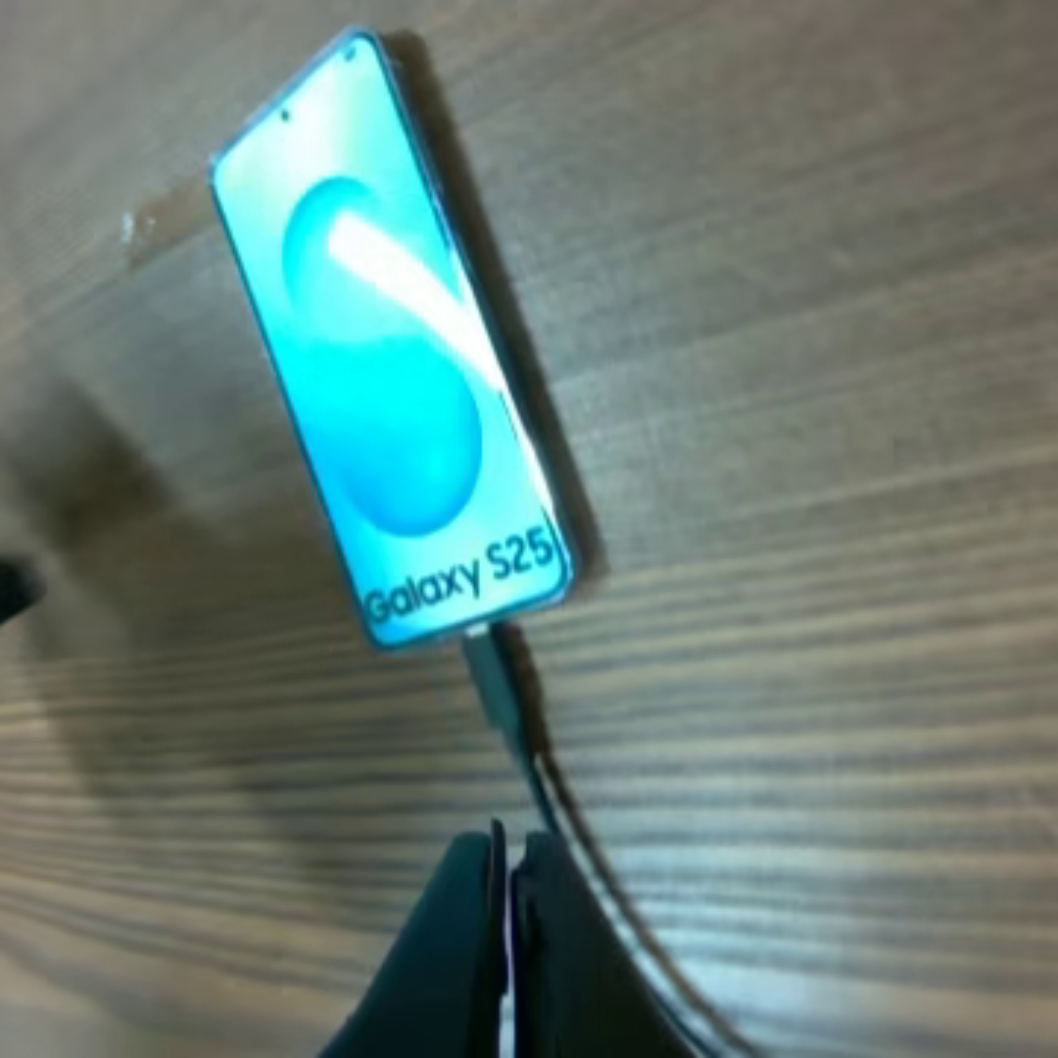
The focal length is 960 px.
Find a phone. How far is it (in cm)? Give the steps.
Location: (345, 239)
Edges: (291, 81), (480, 622)
Size in the image = √((480 - 291)² + (622 - 81)²) = 573 px
Real size ≈ 14.5 cm
Distance = focal length · real size / size in the image = 960 · 14.5 / 573 = 24.3 cm
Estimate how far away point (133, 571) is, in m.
0.324
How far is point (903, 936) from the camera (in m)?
0.198
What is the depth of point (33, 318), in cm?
33.4
